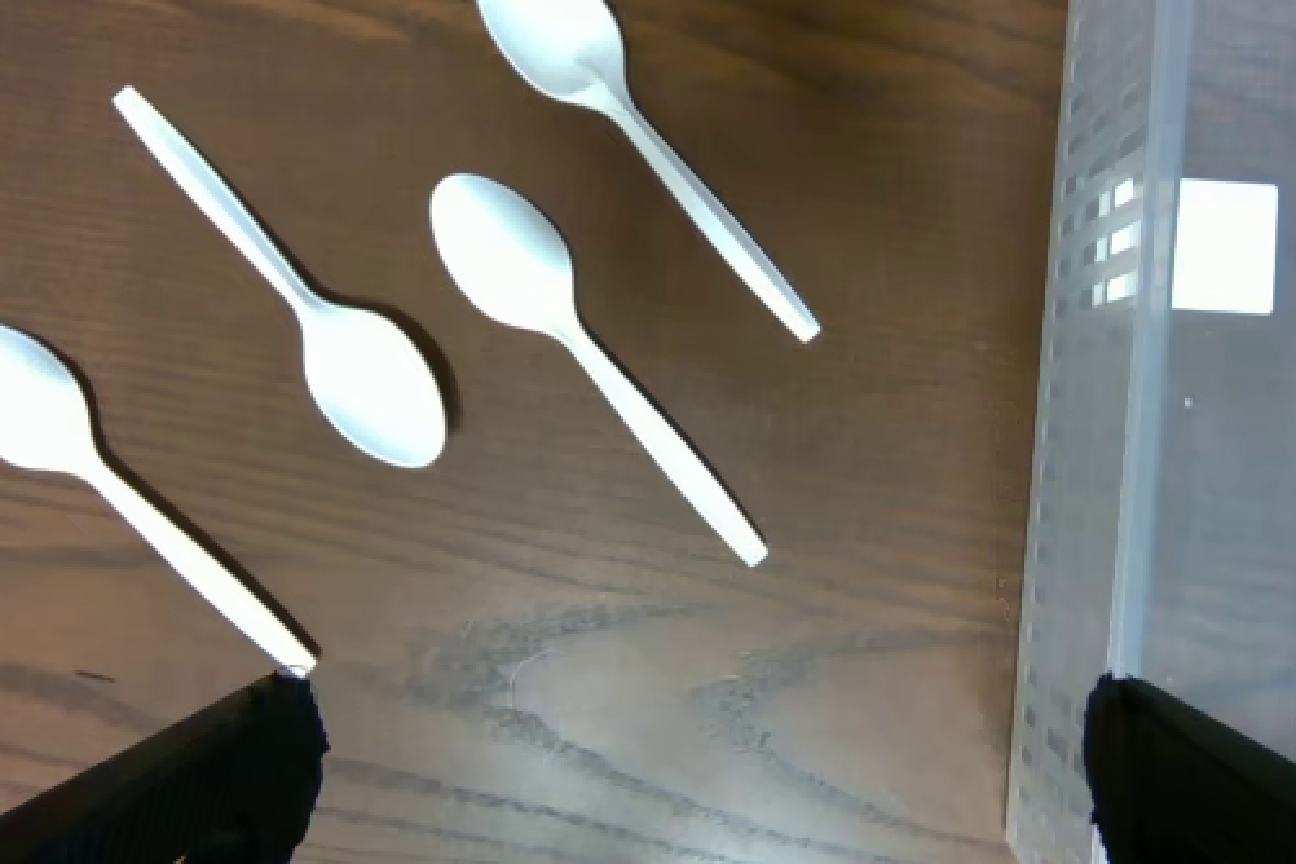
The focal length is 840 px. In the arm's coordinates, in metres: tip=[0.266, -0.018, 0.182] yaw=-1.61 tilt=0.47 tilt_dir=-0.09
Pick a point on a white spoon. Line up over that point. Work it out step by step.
White spoon: at (19, 397)
Going straight down, the gripper lands at: (674, 532)
Offset right in the image ≈ -0.224 m
Offset up in the image ≈ 0.043 m
Image right, in the arm's axes = (cos(yaw), sin(yaw)) = (cos(-1.61), sin(-1.61)) = (-0.039, -0.999)
Image up, in the arm's axes = (-sin(yaw), cos(yaw)) = (0.999, -0.039)
Move = offset right · image right + offset up · image up = -0.224 · (-0.039, -0.999) + 0.043 · (0.999, -0.039) = (0.052, 0.222) m
Target = tip + move = (0.266, -0.018) + (0.052, 0.222) = (0.318, 0.204) m
Length of the move = √(0.052² + 0.222²) = 0.228 m
Lined up to begin with (within 0.02 m)? 0.228 ≥ 0.02, so no
